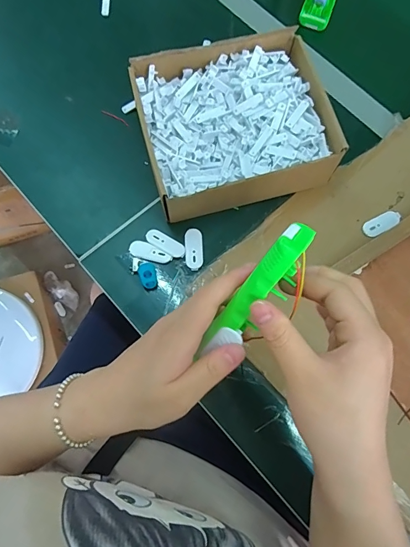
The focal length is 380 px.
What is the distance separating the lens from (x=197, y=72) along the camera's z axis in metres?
0.449

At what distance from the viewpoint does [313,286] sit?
0.255m

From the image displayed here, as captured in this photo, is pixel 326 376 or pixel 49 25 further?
pixel 49 25

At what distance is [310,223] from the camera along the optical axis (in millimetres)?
451

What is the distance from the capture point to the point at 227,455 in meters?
0.431

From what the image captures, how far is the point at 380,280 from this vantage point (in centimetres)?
42.4

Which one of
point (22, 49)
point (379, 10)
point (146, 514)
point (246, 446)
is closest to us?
point (146, 514)

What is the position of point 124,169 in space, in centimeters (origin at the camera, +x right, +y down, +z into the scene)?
(-10.0, -12.8, 47.0)

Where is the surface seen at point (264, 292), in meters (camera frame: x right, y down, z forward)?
(0.038, 0.012, 0.241)

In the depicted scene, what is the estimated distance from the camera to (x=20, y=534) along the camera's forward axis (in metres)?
0.223

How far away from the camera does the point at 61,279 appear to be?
112.8 cm

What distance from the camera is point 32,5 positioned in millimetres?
543

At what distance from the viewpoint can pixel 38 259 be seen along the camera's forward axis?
3.849 feet

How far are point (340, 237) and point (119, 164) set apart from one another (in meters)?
0.281

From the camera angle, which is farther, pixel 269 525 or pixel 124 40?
pixel 124 40

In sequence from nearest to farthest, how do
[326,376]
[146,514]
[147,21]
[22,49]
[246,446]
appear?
[326,376]
[146,514]
[246,446]
[22,49]
[147,21]

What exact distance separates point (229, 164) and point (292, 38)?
0.176 meters

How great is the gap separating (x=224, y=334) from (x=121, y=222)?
0.234 m

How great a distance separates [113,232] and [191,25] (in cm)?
39.6

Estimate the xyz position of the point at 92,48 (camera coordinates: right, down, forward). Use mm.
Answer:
(-155, -311, 523)

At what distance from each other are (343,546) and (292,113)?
406 millimetres

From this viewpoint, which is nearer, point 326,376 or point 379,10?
point 326,376

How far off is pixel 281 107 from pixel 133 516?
0.417 metres
